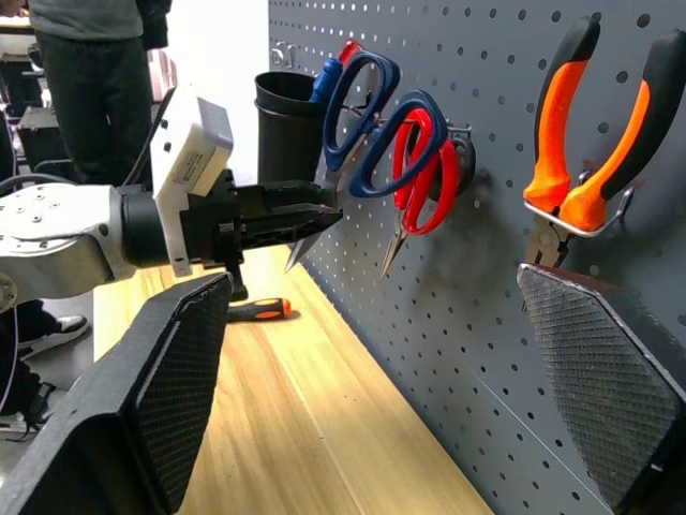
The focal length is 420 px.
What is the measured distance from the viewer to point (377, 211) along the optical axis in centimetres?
47.6

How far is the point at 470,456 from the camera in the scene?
0.400 meters

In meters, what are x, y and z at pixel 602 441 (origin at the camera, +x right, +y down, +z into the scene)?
(0.046, 0.033, 0.074)

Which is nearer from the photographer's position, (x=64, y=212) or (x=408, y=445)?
(x=64, y=212)

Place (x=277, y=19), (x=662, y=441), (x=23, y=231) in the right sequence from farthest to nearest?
(x=277, y=19) > (x=23, y=231) > (x=662, y=441)

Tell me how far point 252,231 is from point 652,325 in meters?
0.234

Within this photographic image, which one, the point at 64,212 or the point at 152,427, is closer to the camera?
the point at 152,427

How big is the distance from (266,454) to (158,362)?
36.0 cm

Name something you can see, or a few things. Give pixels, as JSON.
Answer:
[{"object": "red-handled scissors", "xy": [427, 178]}]

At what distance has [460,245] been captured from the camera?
0.343m

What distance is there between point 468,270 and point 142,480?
0.311 m

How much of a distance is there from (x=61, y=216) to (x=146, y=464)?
9.17 inches

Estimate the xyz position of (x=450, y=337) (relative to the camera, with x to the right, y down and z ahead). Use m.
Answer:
(0.103, 0.075, 0.391)

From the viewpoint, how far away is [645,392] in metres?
0.063

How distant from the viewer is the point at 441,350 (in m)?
0.409

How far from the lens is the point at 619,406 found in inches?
2.73

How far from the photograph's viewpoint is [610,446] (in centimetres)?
7.2

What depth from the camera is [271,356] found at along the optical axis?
489 millimetres
